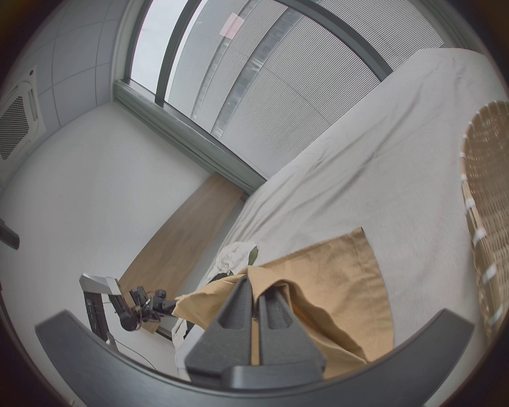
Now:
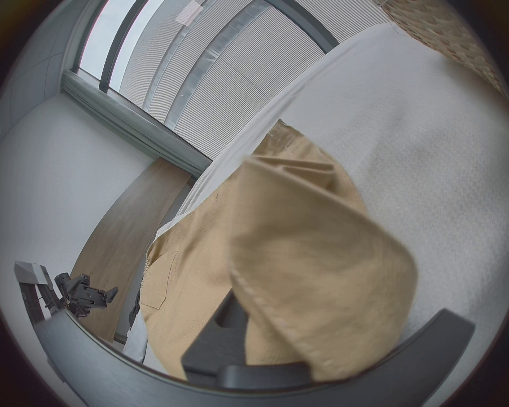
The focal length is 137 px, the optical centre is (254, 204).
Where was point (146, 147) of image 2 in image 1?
[203, 162]
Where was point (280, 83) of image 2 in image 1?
[335, 111]
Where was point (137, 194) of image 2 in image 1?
[195, 206]
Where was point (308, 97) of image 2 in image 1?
[379, 188]
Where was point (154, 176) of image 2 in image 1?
[211, 190]
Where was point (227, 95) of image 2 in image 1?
[283, 120]
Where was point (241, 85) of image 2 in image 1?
[297, 111]
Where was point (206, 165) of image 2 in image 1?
[259, 183]
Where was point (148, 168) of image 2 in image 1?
[205, 183]
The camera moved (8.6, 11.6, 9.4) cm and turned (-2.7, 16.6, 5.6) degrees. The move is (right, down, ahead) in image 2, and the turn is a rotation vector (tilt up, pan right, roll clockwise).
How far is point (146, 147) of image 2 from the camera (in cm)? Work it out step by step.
Same point in image 1: (203, 162)
Lens distortion: too large to triangulate
Depth by eye ≈ 106.5 cm
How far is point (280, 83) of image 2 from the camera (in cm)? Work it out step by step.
Same point in image 1: (335, 111)
Lens distortion: too large to triangulate
Depth by eye ≈ 78.8 cm
